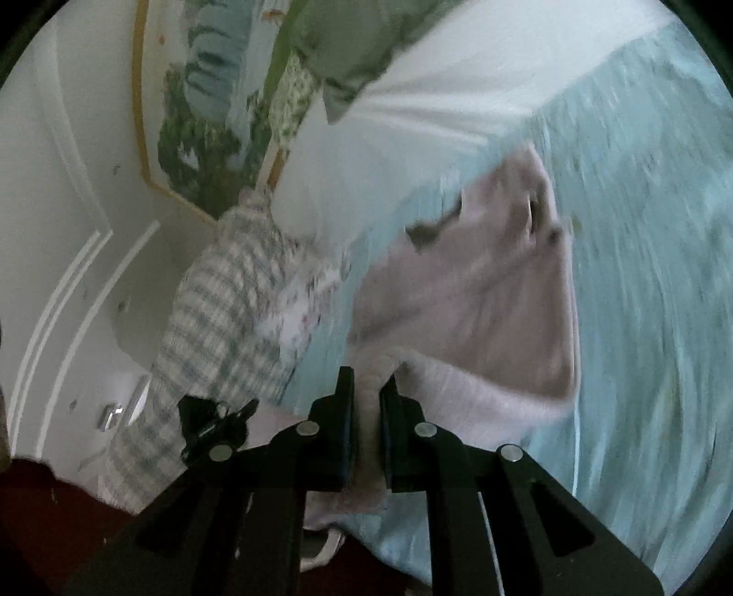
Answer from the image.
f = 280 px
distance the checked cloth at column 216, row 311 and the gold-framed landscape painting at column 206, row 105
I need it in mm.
890 mm.

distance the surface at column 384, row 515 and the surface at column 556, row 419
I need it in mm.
200 mm.

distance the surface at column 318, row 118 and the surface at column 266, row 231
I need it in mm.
537 mm.

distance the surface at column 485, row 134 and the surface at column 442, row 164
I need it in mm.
129 mm.

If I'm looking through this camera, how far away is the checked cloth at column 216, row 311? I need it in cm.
80.8 cm.

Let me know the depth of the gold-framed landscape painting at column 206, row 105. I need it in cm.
84.1 cm.

